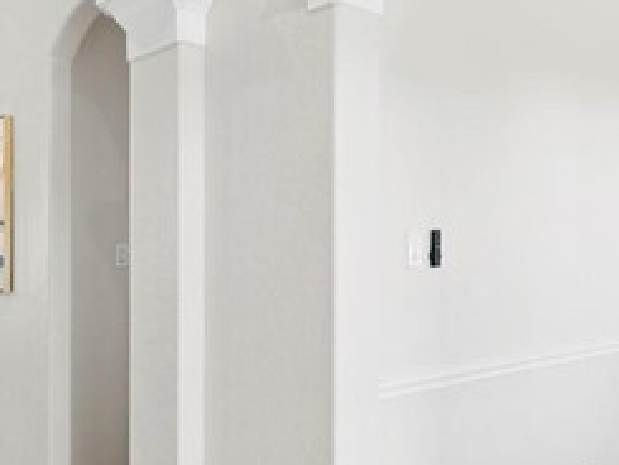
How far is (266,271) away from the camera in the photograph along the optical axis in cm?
247

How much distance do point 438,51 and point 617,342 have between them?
75.7 inches

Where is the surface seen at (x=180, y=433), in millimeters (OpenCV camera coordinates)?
(-454, 705, 2601)

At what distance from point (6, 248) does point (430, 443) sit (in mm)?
2360

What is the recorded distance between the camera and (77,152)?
375 cm

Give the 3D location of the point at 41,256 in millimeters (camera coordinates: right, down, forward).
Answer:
(-1300, 120, 3610)

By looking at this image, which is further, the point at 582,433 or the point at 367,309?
the point at 582,433

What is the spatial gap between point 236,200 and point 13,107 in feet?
6.22

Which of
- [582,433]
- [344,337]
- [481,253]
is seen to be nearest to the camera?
[344,337]

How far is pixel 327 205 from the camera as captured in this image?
229 centimetres

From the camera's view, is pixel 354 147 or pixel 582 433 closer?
pixel 354 147

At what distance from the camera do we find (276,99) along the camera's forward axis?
245cm

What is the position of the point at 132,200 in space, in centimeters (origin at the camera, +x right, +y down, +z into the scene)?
(-67, -11, 284)

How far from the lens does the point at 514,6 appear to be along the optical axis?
322cm

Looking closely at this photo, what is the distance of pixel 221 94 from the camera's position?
104 inches

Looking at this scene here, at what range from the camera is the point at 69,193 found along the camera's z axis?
3668mm

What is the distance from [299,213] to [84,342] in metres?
1.96

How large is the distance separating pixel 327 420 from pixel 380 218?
68 centimetres

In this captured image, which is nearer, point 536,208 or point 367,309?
point 367,309

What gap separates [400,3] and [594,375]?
206 centimetres

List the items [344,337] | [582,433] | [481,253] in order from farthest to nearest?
[582,433], [481,253], [344,337]

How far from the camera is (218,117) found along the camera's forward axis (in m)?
2.66

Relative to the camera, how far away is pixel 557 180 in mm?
3463
